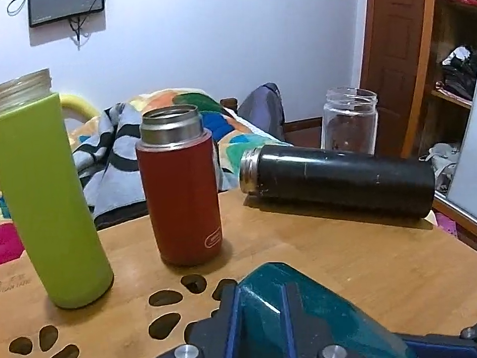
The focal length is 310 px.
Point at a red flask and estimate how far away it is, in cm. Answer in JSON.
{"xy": [180, 192], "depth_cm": 22.6}
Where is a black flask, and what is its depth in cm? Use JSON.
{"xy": [337, 181], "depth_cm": 30.8}
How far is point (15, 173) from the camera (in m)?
0.153
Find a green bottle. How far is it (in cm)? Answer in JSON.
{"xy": [46, 202], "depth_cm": 17.5}
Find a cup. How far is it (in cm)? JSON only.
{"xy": [343, 328], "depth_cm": 12.2}
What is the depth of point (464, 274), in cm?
24.2
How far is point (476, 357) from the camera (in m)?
0.115
